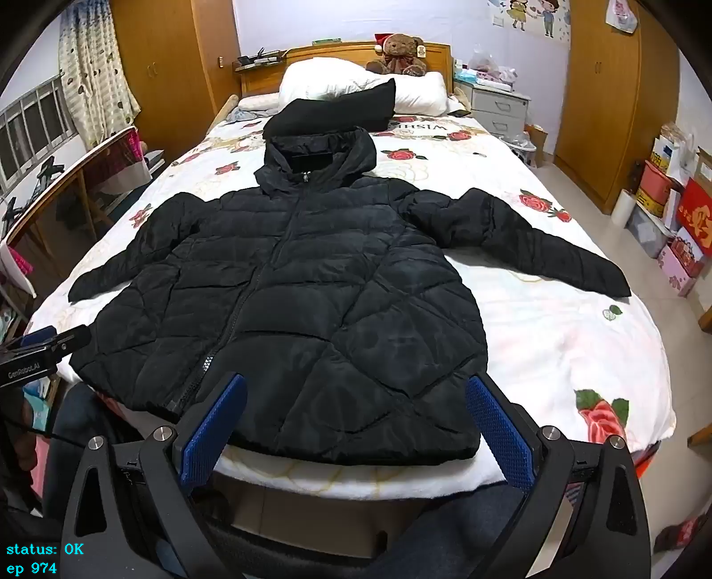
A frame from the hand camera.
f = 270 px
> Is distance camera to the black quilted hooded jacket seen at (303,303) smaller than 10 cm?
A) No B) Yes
A)
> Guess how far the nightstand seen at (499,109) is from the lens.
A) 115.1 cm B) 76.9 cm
A)
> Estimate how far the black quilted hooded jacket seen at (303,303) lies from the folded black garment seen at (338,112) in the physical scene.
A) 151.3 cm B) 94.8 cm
B)
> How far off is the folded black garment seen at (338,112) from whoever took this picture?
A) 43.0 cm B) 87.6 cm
B)
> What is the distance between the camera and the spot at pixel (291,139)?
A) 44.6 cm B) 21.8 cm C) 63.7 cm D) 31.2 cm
C)
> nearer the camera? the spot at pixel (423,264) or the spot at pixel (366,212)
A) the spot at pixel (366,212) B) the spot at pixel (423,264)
B)
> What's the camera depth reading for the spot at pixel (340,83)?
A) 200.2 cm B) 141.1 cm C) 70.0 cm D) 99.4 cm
D)
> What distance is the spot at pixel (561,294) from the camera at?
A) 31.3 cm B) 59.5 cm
A)
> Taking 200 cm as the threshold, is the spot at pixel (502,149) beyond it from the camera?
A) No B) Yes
A)
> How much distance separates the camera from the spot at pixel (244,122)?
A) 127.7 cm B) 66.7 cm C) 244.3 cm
A)
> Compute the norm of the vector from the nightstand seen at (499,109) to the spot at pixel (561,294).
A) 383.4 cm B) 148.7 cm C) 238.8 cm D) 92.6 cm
B)
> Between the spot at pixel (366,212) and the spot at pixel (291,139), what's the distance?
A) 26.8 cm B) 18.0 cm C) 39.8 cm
C)
